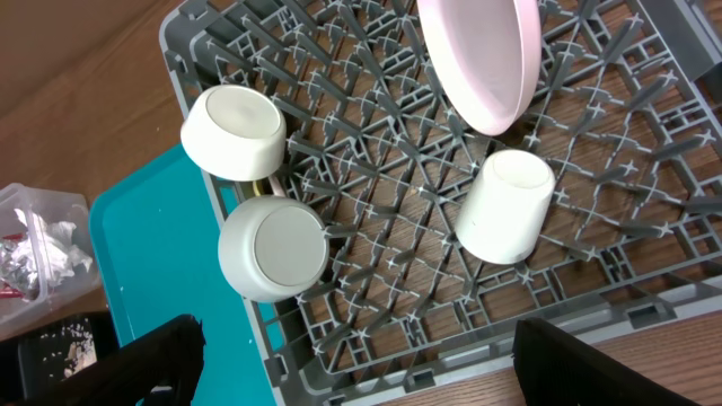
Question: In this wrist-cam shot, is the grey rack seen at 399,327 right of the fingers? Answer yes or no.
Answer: yes

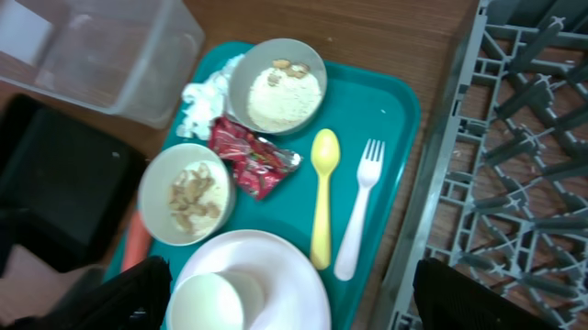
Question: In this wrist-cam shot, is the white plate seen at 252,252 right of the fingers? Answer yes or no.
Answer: no

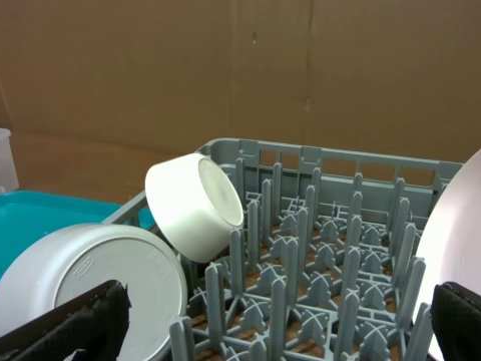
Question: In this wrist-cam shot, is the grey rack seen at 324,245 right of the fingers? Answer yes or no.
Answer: yes

